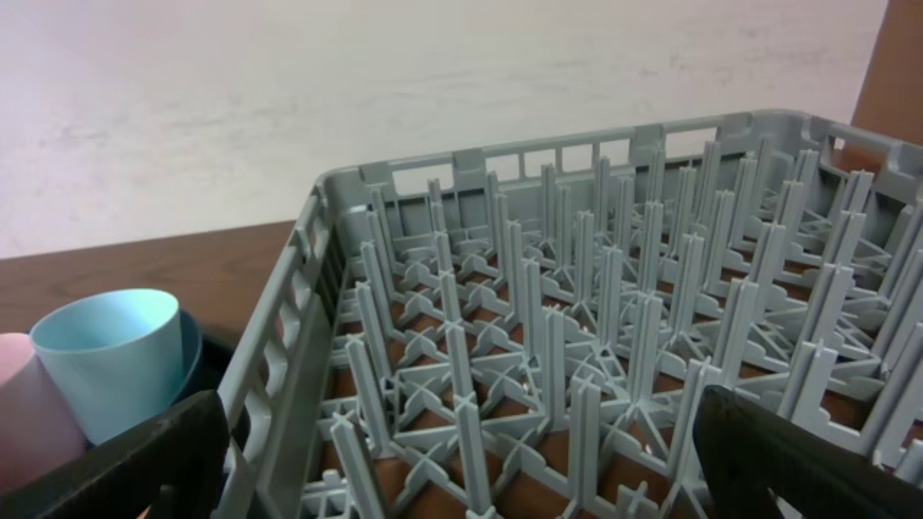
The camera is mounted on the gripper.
Would the light blue cup mostly fit inside a crop of the image's left half? -> Yes
Suppose the image is mirrored across its horizontal midline. Is the light blue cup then right or left of centre? -> Left
